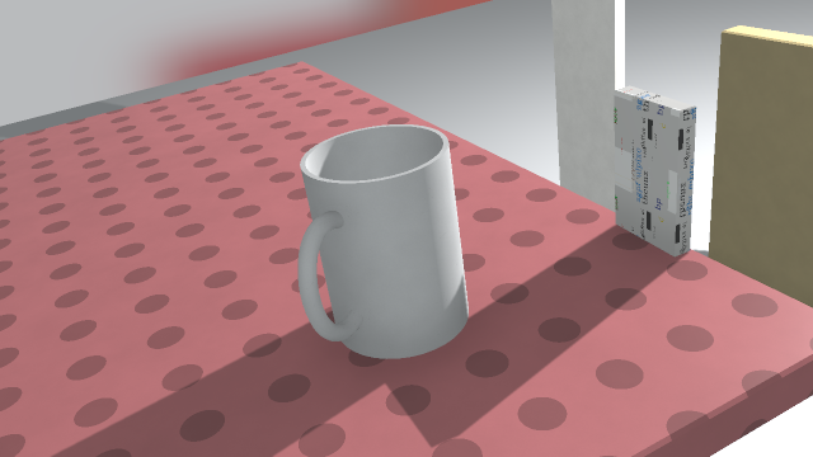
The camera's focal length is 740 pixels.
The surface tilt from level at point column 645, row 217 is 90°.
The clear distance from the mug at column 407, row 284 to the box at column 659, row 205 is 136 millimeters.
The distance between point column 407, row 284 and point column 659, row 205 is 188 millimeters.
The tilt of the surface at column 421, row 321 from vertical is 0°.
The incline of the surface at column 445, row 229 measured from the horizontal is 90°.
